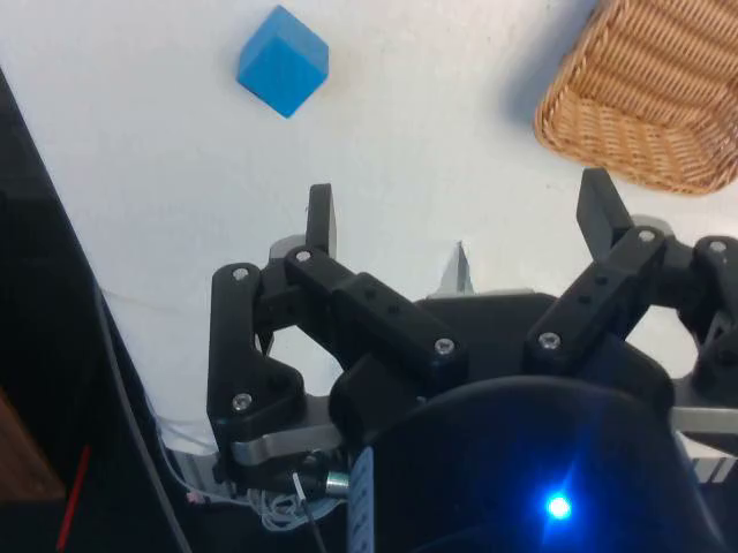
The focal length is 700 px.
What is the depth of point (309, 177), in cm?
64.5
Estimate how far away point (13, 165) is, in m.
1.57
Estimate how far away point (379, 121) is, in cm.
60.4
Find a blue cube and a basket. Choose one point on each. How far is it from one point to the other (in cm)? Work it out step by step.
Blue cube: at (285, 60), depth: about 50.9 cm
Basket: at (646, 104), depth: about 58.0 cm
Difference in the image plane: about 28.8 cm
Depth difference = 58.0 - 50.9 = 7.1 cm
Distance = sqrt(difference in the image plane^2 + depth difference^2) = sqrt(28.8^2 + 7.1^2) = 29.7 cm
